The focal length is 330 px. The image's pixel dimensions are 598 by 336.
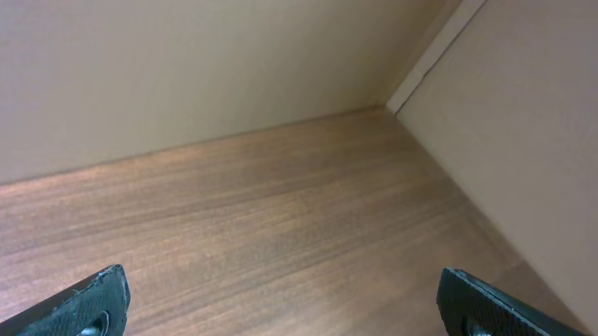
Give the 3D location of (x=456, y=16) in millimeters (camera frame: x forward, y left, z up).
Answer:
(576, -282, 271)

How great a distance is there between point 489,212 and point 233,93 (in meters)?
0.505

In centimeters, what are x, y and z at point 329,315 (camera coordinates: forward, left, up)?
(40.8, -3.9, -18.5)

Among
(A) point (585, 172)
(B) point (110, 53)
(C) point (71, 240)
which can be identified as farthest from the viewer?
(A) point (585, 172)

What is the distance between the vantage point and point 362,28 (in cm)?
49.0

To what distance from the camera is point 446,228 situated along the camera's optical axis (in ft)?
1.821

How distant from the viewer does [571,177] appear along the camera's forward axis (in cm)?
50.1

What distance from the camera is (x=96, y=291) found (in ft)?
0.254

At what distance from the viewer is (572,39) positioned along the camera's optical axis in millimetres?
468

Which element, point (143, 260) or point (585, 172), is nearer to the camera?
point (143, 260)

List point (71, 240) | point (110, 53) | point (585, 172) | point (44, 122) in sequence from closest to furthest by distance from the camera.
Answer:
point (110, 53) → point (44, 122) → point (71, 240) → point (585, 172)

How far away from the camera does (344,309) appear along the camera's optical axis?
1.373 feet

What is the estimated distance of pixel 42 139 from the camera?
361 millimetres

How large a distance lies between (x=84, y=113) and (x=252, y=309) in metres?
0.301

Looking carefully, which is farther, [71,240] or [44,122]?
[71,240]

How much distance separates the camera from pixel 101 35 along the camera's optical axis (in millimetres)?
303

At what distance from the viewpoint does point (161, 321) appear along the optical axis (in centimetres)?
35.1

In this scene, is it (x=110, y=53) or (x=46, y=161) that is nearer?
(x=110, y=53)

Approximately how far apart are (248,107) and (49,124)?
0.255 meters

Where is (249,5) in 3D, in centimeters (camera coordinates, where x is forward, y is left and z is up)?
(36.1, 5.7, 18.4)

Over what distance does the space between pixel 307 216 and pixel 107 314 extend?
0.414 metres

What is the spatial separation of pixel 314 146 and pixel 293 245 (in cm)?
20.4

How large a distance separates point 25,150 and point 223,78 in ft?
0.804
